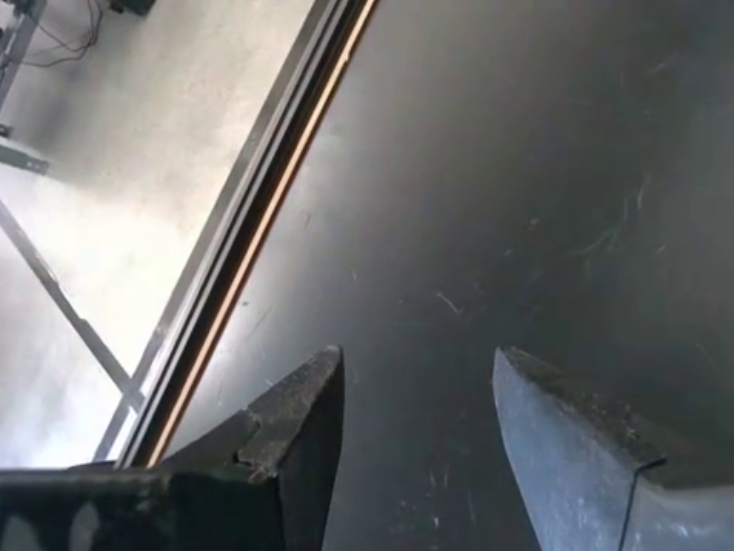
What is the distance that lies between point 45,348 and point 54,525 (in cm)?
262.6

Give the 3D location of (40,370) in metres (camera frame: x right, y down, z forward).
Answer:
(-1.448, 0.421, 2.213)

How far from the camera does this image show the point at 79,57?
2530 mm

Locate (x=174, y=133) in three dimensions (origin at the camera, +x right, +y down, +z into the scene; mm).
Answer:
(-762, -564, 1986)

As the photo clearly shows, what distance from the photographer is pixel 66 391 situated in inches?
81.94

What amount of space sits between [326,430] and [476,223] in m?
0.268

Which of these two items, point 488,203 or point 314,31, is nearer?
point 488,203

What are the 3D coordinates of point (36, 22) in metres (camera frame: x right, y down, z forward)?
(-1.559, -1.193, 2.359)

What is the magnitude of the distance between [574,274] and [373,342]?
0.474 ft

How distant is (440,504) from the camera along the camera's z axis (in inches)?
12.22

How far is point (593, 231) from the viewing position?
0.291 m

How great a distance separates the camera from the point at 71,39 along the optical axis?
2544 mm

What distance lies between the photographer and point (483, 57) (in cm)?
35.3

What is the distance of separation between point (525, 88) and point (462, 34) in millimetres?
73

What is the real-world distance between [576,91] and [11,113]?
3376 millimetres

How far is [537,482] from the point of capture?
0.083m

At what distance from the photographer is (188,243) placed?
1.826 metres

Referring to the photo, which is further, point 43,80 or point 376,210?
point 43,80

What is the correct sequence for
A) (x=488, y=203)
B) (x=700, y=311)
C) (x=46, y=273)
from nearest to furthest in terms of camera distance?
(x=700, y=311)
(x=488, y=203)
(x=46, y=273)

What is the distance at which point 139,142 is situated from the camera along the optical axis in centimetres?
210.5

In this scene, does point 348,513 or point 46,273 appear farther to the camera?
point 46,273

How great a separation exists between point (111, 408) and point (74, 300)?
55.7cm

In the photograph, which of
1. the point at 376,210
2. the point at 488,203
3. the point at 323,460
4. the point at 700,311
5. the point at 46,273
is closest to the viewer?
the point at 323,460
